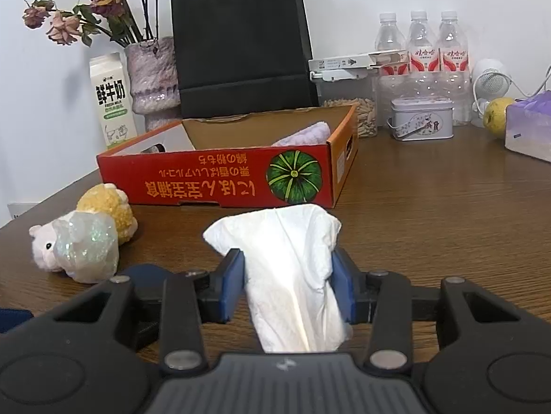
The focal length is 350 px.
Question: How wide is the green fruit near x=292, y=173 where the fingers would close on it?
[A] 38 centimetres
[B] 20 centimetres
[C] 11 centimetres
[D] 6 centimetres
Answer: [D] 6 centimetres

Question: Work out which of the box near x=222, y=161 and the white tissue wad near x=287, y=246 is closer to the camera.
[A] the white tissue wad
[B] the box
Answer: [A] the white tissue wad

